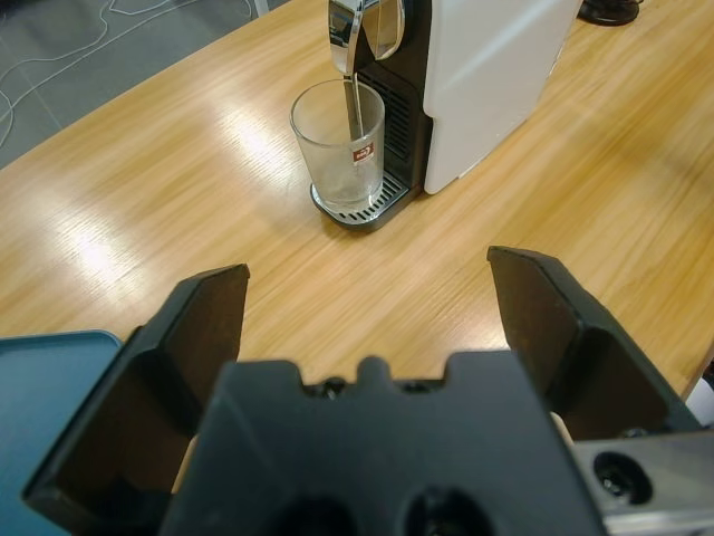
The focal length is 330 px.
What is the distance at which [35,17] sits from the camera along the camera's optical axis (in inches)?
80.61

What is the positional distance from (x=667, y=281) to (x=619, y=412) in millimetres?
319

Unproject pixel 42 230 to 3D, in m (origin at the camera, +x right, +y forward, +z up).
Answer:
(-0.352, 0.355, 0.064)

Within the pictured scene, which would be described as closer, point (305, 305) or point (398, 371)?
point (398, 371)

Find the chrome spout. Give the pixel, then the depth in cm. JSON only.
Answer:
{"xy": [362, 22], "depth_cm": 19.6}

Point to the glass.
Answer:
(338, 146)

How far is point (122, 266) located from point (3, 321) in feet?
0.404

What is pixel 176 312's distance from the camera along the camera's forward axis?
0.083 m

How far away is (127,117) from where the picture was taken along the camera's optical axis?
1.384ft

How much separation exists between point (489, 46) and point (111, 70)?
228.6 cm

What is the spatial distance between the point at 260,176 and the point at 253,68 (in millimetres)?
195

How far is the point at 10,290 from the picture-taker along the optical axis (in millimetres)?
326

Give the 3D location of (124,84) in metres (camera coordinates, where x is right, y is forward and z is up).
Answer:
(-1.224, 1.661, 1.045)

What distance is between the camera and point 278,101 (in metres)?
0.421

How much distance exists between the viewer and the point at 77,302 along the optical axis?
1.044 ft

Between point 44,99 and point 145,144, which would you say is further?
point 44,99

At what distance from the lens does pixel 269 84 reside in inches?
17.15

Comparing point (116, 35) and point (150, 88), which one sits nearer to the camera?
point (150, 88)

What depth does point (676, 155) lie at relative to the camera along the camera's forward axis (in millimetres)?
356
